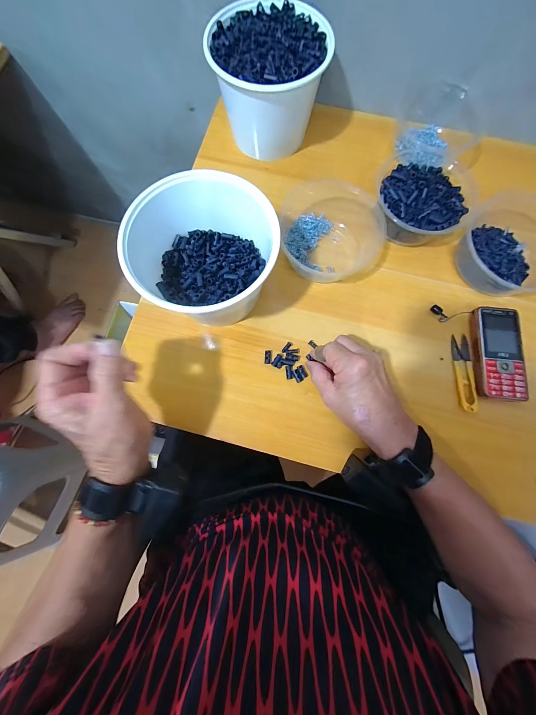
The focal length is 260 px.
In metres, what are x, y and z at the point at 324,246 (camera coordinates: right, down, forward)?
(0.088, -0.172, 0.400)

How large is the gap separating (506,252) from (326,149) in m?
0.329

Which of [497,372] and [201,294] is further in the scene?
[497,372]

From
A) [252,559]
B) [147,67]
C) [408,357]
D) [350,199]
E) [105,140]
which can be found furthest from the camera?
[105,140]

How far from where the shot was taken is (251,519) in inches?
12.98

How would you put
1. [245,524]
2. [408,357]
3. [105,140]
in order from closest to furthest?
[245,524]
[408,357]
[105,140]

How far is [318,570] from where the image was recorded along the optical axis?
0.267m

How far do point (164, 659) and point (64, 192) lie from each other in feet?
3.755

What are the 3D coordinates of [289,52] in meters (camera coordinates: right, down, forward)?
(0.029, -0.402, 0.340)

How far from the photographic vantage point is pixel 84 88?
550 millimetres

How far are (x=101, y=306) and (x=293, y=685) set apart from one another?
1139mm

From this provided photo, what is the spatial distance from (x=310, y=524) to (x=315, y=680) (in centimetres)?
14.2

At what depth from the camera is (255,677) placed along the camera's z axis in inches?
7.41

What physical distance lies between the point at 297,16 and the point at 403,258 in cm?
35.6

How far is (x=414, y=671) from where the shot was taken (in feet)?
0.658

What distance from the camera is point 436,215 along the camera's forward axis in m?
0.350

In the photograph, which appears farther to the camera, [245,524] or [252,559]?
[245,524]

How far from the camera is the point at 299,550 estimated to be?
11.36 inches

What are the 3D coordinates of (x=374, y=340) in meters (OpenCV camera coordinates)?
(0.151, -0.025, 0.366)

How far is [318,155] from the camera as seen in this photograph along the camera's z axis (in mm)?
437

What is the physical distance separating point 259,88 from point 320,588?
22.84 inches

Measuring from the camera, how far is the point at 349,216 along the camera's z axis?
0.412 m

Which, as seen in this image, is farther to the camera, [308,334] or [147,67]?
[147,67]
